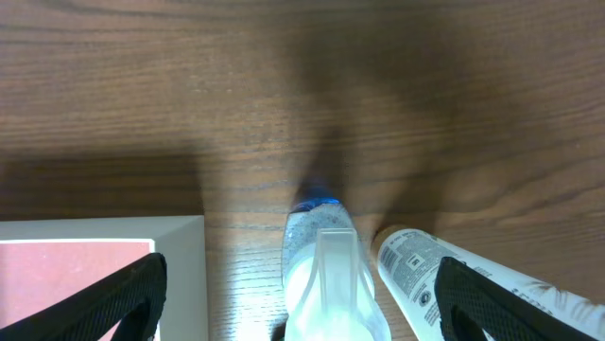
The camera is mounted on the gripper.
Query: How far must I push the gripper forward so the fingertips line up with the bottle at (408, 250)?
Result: 9.0 cm.
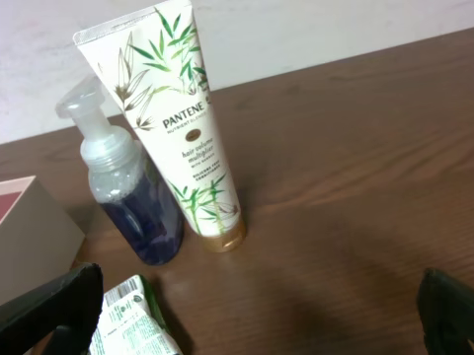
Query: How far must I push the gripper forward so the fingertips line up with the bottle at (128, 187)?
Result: 15.9 cm.
